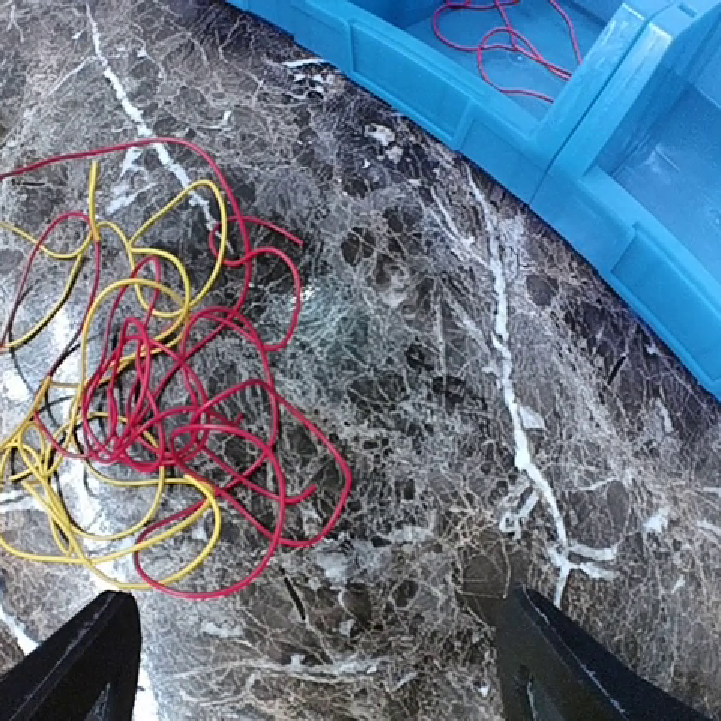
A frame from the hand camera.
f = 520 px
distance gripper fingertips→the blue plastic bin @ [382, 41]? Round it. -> 22 centimeters
